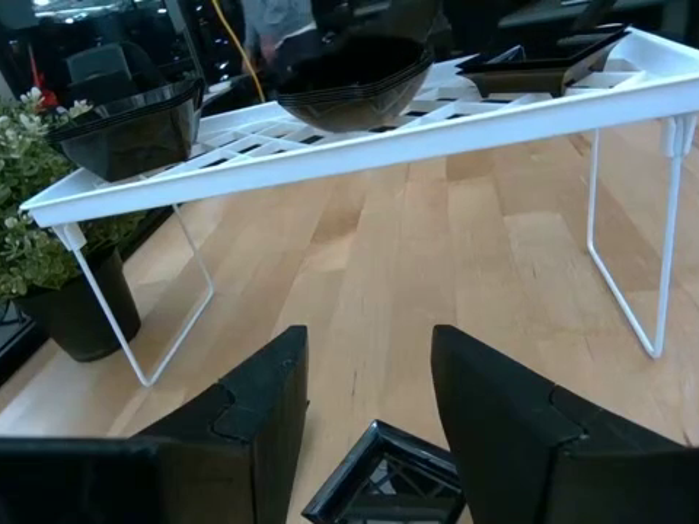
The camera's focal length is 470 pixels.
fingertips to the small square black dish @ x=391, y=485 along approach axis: 0.083 m
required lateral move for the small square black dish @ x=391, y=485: right
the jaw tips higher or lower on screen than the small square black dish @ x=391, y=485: higher
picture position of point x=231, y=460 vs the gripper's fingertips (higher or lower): lower
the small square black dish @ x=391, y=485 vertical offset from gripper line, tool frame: down by 0.124 m
